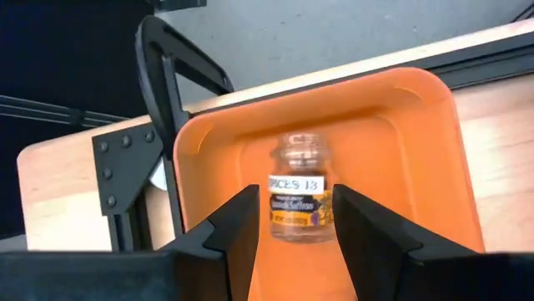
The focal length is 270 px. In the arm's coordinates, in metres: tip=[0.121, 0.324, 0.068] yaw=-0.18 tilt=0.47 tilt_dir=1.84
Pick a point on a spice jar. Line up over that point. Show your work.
Spice jar: at (299, 183)
Spot straight below the gripper: (301, 195)
Offset right in the image ≈ -0.001 m
Offset up in the image ≈ 0.006 m
Image right, in the arm's axes = (cos(yaw), sin(yaw)) = (cos(-0.18), sin(-0.18)) = (0.984, -0.179)
Image up, in the arm's axes = (-sin(yaw), cos(yaw)) = (0.179, 0.984)
Move = offset right · image right + offset up · image up = -0.001 · (0.984, -0.179) + 0.006 · (0.179, 0.984) = (0.000, 0.006) m
New position = tip + move = (0.121, 0.324) + (0.000, 0.006) = (0.121, 0.330) m
Distance to move = √(0.000² + 0.006²) = 0.006 m
Lined up to begin with (within 0.02 m)? 0.006 < 0.02, so yes
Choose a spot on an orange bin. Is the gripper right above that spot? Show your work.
Orange bin: at (382, 114)
Spot straight below the gripper: (301, 195)
Offset right in the image ≈ 0.046 m
Offset up in the image ≈ 0.047 m
Image right, in the arm's axes = (cos(yaw), sin(yaw)) = (cos(-0.18), sin(-0.18)) = (0.984, -0.179)
Image up, in the arm's axes = (-sin(yaw), cos(yaw)) = (0.179, 0.984)
Move = offset right · image right + offset up · image up = 0.046 · (0.984, -0.179) + 0.047 · (0.179, 0.984) = (0.054, 0.038) m
New position = tip + move = (0.121, 0.324) + (0.054, 0.038) = (0.175, 0.362) m
Distance to move = √(0.054² + 0.038²) = 0.066 m
Lined up (within 0.02 m)? 0.066 ≥ 0.02, so no
